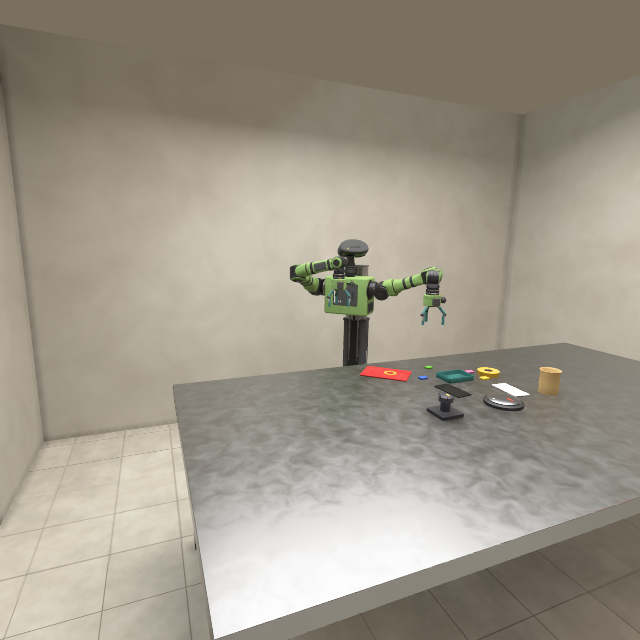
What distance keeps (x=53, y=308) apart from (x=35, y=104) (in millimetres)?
1233

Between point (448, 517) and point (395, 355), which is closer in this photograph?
point (448, 517)

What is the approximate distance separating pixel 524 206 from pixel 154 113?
3.22 meters

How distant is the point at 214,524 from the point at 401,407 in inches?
34.13

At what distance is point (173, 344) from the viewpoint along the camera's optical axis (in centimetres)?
301.7

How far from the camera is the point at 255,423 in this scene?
1419mm

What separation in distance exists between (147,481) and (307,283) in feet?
4.80

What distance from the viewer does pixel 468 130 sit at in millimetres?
3634

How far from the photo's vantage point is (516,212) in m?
3.94

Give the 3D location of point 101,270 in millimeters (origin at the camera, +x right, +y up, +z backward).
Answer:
(-1457, 330, -2757)

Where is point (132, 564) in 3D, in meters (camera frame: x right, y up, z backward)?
(-0.800, -1.044, -1.765)

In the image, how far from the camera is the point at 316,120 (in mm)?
3117

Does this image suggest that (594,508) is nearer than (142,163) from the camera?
Yes

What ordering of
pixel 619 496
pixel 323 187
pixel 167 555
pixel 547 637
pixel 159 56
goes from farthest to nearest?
pixel 323 187 → pixel 159 56 → pixel 167 555 → pixel 547 637 → pixel 619 496

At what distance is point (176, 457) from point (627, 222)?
357.0 cm

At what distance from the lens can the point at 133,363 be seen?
293.8cm

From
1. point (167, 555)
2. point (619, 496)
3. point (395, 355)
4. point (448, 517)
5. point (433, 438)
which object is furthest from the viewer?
point (395, 355)

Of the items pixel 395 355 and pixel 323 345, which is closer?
pixel 323 345

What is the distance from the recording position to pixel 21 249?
2.57 meters

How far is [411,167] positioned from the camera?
3489mm

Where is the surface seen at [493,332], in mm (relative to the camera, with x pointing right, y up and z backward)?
(1749, -126, -4170)

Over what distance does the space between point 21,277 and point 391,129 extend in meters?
2.86

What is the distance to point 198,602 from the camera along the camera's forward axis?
1586mm
